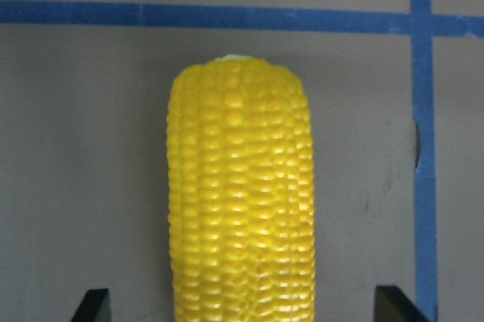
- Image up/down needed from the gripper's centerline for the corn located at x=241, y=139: up
